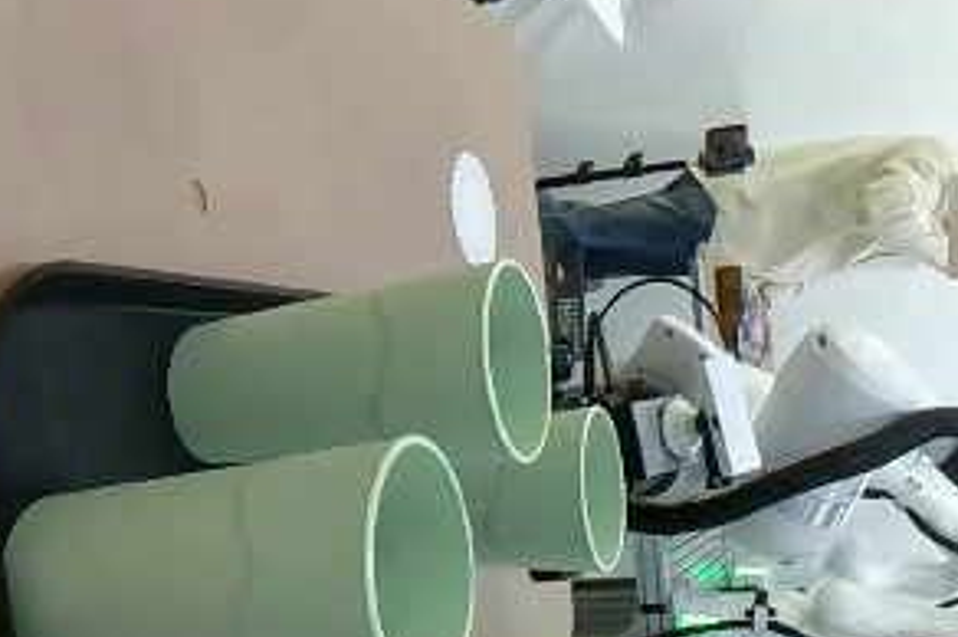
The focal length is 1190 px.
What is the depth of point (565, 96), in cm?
330.1
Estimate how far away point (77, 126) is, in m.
0.469
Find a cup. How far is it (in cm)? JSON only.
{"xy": [319, 572], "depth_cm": 35.2}
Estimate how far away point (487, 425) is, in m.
0.475
